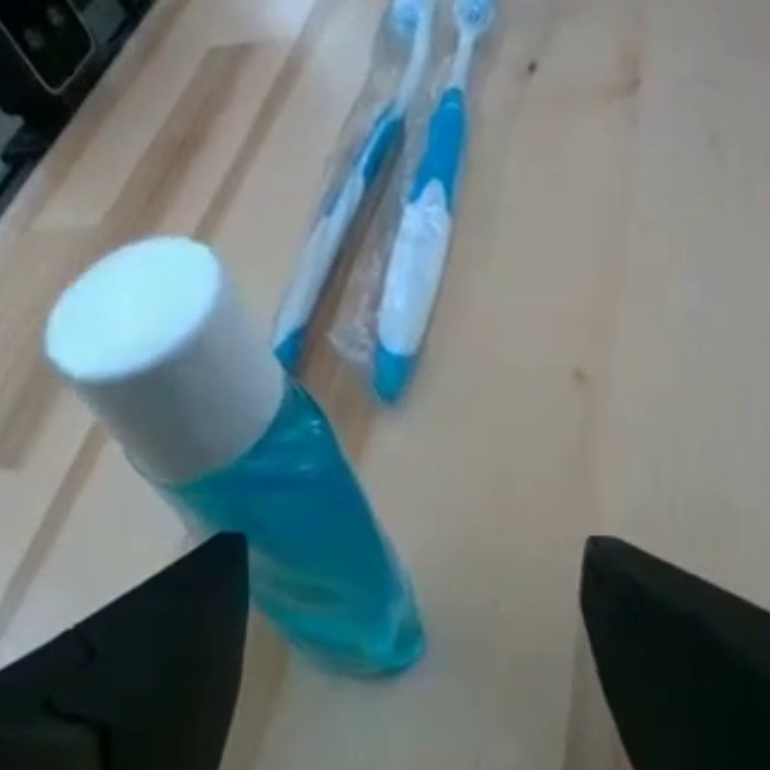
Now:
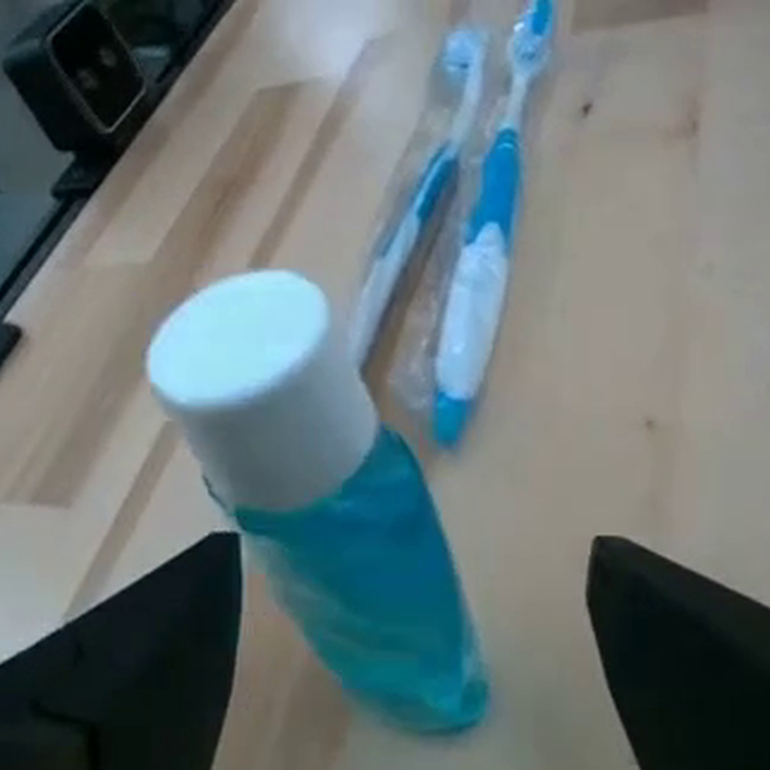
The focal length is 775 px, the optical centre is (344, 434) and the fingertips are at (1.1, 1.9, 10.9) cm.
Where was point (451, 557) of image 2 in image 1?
[370, 510]
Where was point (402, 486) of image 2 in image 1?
[314, 445]
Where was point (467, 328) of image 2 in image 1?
[409, 284]
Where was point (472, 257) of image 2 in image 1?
[415, 214]
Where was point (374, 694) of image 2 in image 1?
[308, 642]
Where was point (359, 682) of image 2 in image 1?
[293, 631]
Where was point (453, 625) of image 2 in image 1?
[378, 574]
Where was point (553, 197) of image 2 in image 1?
[497, 154]
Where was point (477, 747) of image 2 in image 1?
[409, 687]
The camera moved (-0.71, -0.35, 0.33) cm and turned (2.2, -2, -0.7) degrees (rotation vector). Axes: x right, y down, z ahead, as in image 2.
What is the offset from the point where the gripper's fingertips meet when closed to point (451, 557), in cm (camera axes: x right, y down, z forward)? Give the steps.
In image 1: (370, 510)
Lens distortion: small
Corrected for the turn = (370, 510) rotated by (-2.2, 2, 0.7) degrees = (396, 541)
Disparity in x = 396 - 451 = -55 px
Pixels from centre = 396 - 344 = 52 px
Depth = (focal length * move right - pixels from centre * move ahead) / disparity = (775 * (-0.71) - 52 * 0.33) / (-55) = (-550.25 - 17.16) / (-55) = -567.41 / (-55) = 10.3 cm
Right of the camera = (x - centre x) * depth / focal length = (451 - 344) * 10.3 / 775 = 1.4 cm
Down from the camera = (y - centre y) * depth / focal length = (557 - 434) * 10.3 / 775 = 1.6 cm
Offset = (right, down, depth) - fingertips = (1.4, 1.6, 10.3) - (1.1, 1.9, 10.9) = (0.3, -0.3, -0.6) cm
Between the fingers? yes
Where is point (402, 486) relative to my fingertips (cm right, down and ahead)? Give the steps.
In image 1: (314, 445)
Lens distortion: small
Corrected for the turn = (314, 445) rotated by (-2.2, 2, 0.7) degrees = (341, 475)
Disparity in x = 341 - 402 = -61 px
Pixels from centre = 341 - 344 = -3 px
Depth = (focal length * move right - pixels from centre * move ahead) / disparity = (775 * (-0.71) - (-3) * 0.33) / (-61) = (-550.25 - (-0.99)) / (-61) = -549.26 / (-61) = 9.0 cm
Right of the camera = (x - centre x) * depth / focal length = (402 - 344) * 9.0 / 775 = 0.7 cm
Down from the camera = (y - centre y) * depth / focal length = (486 - 434) * 9.0 / 775 = 0.6 cm
Offset = (right, down, depth) - fingertips = (0.7, 0.6, 9.0) - (1.1, 1.9, 10.9) = (-0.4, -1.3, -1.9) cm
Between the fingers? no
